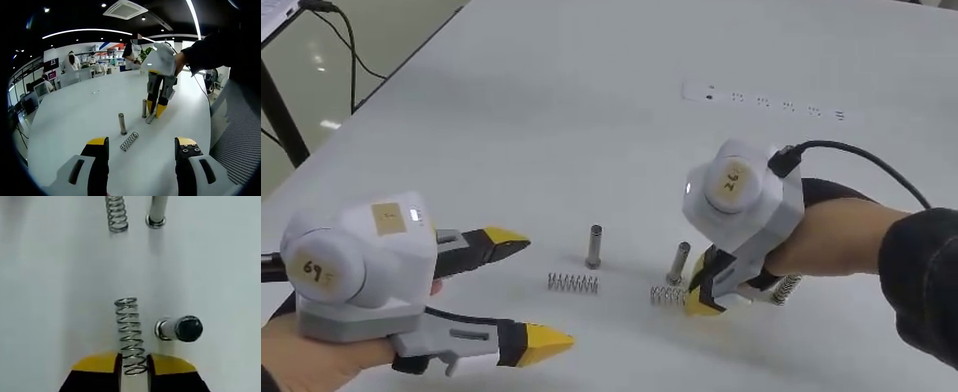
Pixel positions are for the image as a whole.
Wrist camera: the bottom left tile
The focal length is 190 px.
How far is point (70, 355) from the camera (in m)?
0.119
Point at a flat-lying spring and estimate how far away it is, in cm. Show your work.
Pixel: (128, 327)
Edges: (119, 338), (141, 334)
Span in pixels = √((141 − 119)² + (338 − 334)²) = 22 px
Physical span ≈ 1.5 cm
Distance from the camera = focal length × physical span ÷ span in pixels = 190 × 1.5 ÷ 22 = 13.0 cm
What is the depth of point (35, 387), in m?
0.110
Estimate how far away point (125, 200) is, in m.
0.162
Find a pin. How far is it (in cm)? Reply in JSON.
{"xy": [178, 328], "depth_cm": 6.6}
